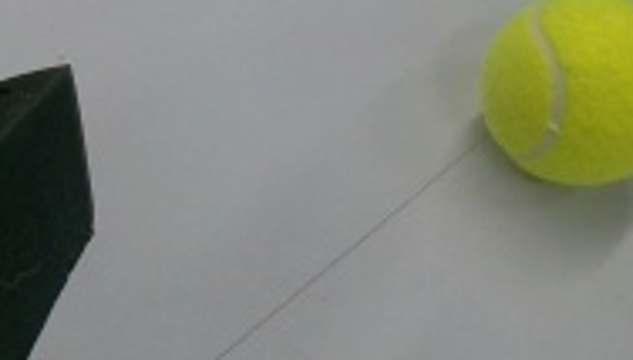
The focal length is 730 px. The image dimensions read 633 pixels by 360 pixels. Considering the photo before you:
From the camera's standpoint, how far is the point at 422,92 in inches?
11.11

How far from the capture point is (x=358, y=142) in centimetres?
26.7

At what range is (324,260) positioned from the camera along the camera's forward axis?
24.0cm

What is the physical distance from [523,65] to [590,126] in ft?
0.092

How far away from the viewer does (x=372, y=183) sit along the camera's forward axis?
0.847ft

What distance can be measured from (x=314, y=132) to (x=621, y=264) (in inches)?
4.61

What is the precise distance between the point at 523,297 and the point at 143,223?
0.127 meters

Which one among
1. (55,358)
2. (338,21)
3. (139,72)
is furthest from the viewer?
(338,21)

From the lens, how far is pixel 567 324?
0.236 meters

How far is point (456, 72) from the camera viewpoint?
290 millimetres

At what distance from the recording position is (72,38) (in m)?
0.281

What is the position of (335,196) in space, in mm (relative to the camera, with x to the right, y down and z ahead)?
(7, 6, 254)

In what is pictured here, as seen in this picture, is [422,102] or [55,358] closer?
[55,358]

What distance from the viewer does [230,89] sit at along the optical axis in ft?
0.901

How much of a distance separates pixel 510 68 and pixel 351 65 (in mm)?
73

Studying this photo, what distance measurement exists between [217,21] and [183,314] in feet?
0.405

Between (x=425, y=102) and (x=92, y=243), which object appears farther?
(x=425, y=102)

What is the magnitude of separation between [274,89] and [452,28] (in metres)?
0.082

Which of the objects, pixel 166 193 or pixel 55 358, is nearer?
pixel 55 358

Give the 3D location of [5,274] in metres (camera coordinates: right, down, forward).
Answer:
(-0.034, 0.010, 0.081)

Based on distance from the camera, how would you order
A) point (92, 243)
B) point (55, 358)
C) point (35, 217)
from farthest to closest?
point (92, 243)
point (55, 358)
point (35, 217)

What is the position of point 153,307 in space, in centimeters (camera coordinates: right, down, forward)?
(-5.0, 3.9, 22.6)

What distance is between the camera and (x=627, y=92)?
21.7 cm
